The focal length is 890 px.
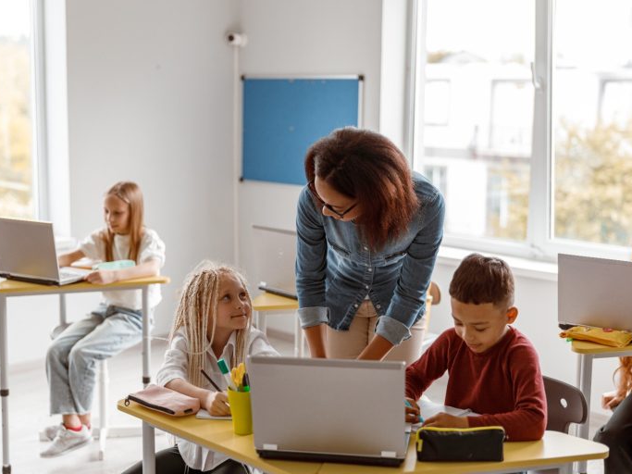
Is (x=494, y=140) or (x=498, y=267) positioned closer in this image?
(x=498, y=267)

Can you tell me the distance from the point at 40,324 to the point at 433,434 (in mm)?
3222

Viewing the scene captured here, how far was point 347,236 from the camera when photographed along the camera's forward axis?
7.83 ft

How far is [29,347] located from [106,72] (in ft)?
4.89

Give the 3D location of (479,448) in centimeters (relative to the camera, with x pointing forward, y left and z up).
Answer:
(181, -33, -43)

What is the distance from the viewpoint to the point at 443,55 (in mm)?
4556

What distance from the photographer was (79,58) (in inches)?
180

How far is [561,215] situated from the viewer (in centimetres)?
423

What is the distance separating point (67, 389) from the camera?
140 inches

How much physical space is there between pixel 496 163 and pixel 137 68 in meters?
2.00

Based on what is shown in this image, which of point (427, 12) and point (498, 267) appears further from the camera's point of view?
point (427, 12)

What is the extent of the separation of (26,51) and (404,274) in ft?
10.00

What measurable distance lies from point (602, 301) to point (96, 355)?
1963 mm

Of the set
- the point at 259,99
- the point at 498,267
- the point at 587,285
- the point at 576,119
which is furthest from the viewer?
the point at 259,99

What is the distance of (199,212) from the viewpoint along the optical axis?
5.25 metres

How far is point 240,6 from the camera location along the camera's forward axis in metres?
5.24

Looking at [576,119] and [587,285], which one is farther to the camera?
[576,119]

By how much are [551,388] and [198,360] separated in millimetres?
929

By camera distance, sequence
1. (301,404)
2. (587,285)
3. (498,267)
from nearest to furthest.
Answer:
(301,404), (498,267), (587,285)

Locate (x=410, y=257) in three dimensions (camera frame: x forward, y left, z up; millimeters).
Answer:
(2350, -249, -55)

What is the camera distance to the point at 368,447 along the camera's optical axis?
68.9 inches

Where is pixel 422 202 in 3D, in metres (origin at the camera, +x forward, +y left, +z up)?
(2.27, -0.27, 0.09)

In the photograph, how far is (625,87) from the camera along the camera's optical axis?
3.93 m
